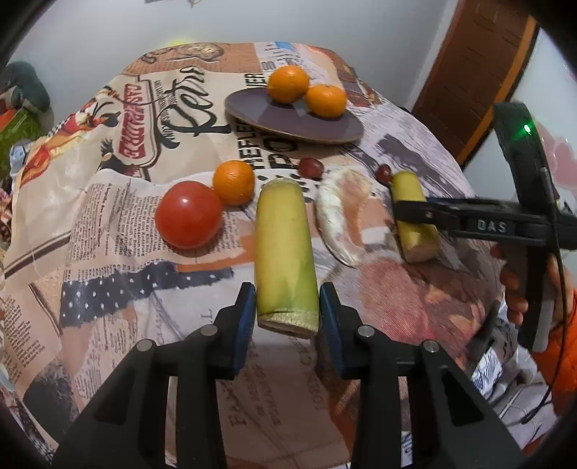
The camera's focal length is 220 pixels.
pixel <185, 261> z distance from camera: 0.146 m
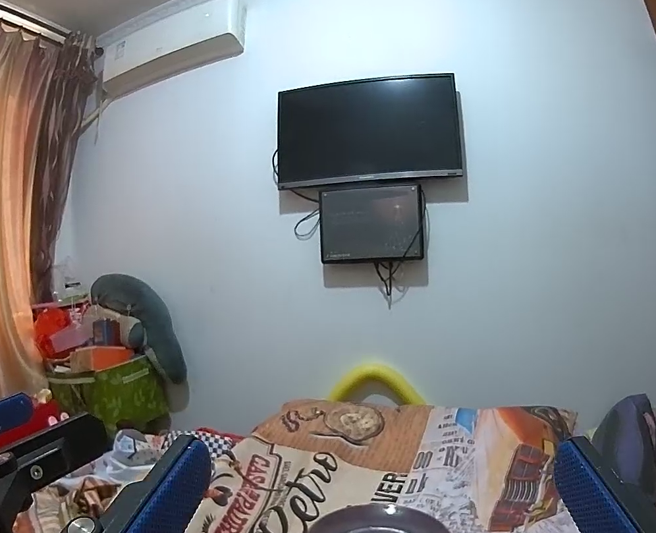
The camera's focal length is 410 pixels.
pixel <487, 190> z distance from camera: 1.499 m
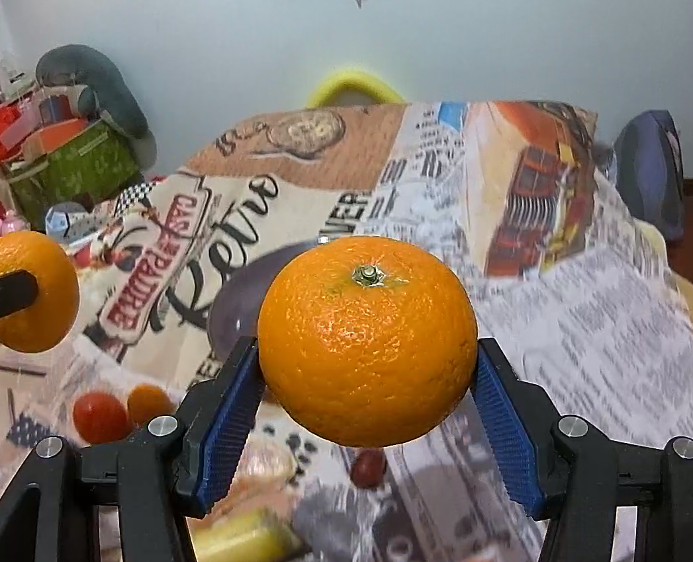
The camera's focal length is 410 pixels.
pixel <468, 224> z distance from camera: 0.426 m
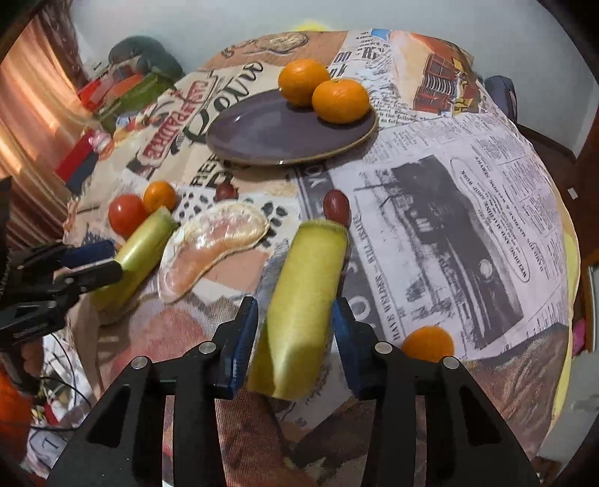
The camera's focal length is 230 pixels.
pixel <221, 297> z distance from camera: 0.158 m
